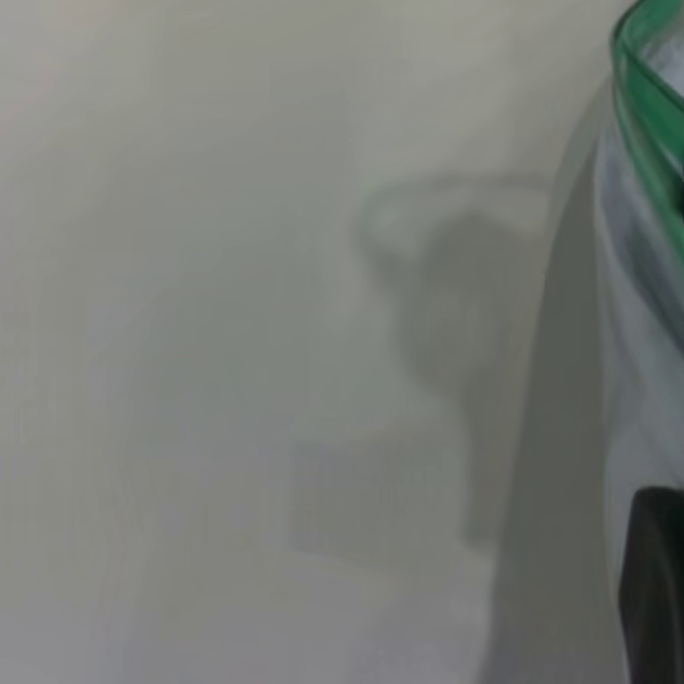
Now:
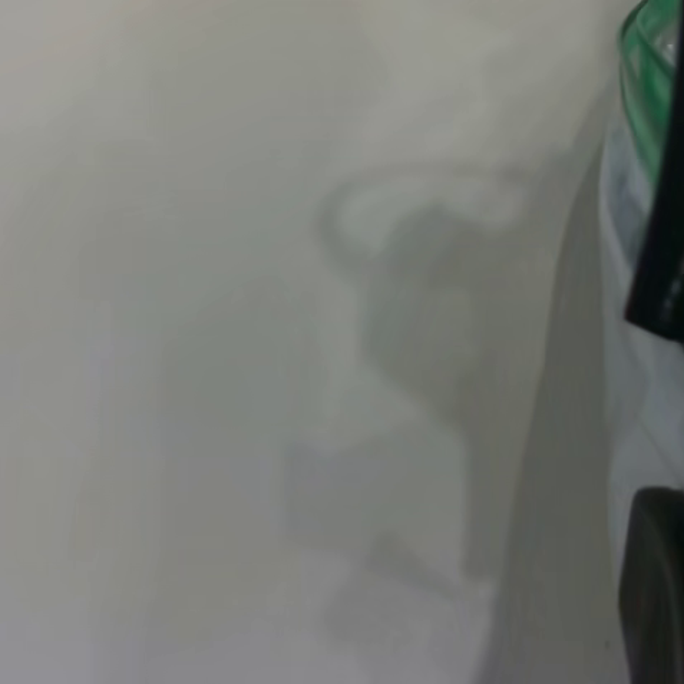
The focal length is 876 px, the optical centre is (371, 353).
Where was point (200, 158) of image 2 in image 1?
[226, 140]
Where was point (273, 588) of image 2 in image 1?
[297, 564]
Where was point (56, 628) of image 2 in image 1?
[82, 600]
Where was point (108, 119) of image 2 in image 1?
[135, 101]
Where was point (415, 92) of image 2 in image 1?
[440, 77]
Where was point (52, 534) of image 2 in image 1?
[78, 508]
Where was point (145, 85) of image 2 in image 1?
[172, 68]
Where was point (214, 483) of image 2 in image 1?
[239, 461]
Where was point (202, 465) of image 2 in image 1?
[227, 443]
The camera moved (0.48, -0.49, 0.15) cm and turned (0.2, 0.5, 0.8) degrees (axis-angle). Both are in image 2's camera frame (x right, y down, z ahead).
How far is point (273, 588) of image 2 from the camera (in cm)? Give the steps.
Same point in image 1: (297, 564)
Lens distortion: small
Corrected for the turn = (297, 564) rotated by (-0.2, -0.5, -0.8) degrees = (292, 568)
Parallax in y = 568 - 588 = -20 px
Pixels from centre = 568 - 353 = 215 px
Depth = (focal length * move down - pixels from centre * move ahead) / parallax = (876 * (-0.49) - 215 * 0.15) / (-20) = (-429.24 - 32.25) / (-20) = -461.49 / (-20) = 23.1 cm
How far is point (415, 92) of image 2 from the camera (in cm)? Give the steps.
Same point in image 1: (440, 77)
Lens distortion: small
Corrected for the turn = (440, 77) rotated by (-0.2, -0.5, -0.8) degrees = (428, 80)
Parallax in x = 428 - 415 = 13 px
Pixels from centre = 428 - 371 = 57 px
Depth = (focal length * move right - pixels from centre * move ahead) / parallax = (876 * 0.48 - 57 * 0.15) / 13 = (420.48 - 8.55) / 13 = 411.93 / 13 = 31.7 cm
